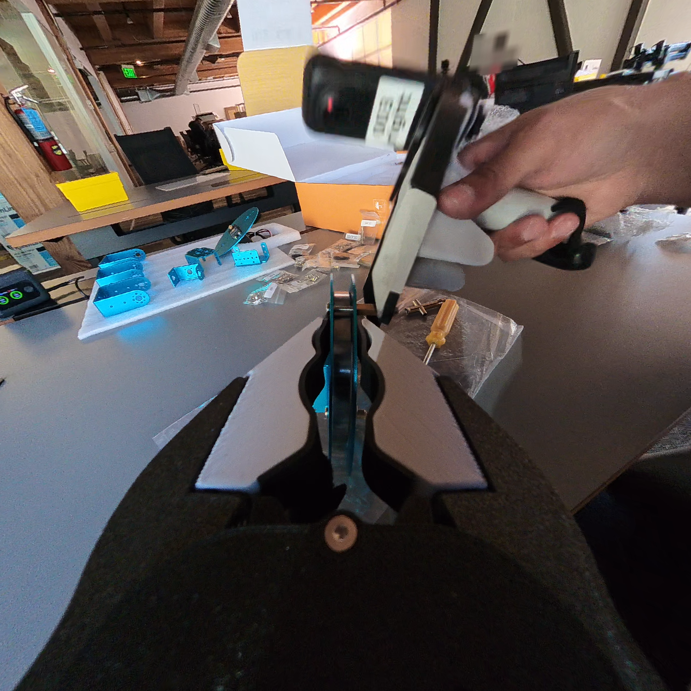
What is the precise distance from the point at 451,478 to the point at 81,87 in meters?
7.34

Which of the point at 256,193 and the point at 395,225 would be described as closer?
the point at 395,225

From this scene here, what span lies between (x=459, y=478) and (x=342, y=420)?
7.7 centimetres

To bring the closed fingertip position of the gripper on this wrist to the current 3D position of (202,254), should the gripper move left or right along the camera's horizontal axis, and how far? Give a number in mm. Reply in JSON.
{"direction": "left", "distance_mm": 242}

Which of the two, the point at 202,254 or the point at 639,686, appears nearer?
the point at 639,686

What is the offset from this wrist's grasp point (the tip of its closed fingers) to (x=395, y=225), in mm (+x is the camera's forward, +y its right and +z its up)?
(-9, 25, 45)

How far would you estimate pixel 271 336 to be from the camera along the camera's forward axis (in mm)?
329

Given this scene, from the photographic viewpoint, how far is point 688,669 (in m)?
0.12

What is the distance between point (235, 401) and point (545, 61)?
2441mm

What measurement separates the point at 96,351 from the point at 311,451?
1.351 feet

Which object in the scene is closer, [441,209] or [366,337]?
[366,337]

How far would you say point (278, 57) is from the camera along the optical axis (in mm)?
1051

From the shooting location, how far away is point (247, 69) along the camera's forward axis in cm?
103.5

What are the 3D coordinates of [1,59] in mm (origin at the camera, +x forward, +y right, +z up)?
(2434, -2887, 2400)

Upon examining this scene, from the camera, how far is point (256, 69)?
1045mm

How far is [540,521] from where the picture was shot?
57mm

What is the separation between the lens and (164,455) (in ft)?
0.23

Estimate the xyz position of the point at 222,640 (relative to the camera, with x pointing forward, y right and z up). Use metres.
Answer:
(0.040, -0.017, -0.041)

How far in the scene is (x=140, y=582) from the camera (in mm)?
45

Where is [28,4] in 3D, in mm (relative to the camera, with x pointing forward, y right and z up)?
(3670, -4016, 4317)

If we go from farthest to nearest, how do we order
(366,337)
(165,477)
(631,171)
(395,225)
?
(631,171)
(395,225)
(366,337)
(165,477)

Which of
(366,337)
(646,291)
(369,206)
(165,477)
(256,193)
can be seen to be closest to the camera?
(165,477)

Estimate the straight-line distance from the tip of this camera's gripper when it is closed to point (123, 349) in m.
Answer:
0.33

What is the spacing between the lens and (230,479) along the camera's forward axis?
0.211ft

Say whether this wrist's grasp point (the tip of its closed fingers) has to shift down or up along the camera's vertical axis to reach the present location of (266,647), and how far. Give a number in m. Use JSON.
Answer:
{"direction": "down", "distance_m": 0.056}

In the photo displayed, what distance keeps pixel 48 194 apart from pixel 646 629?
9.533ft

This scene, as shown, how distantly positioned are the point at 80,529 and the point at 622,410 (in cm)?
37.4
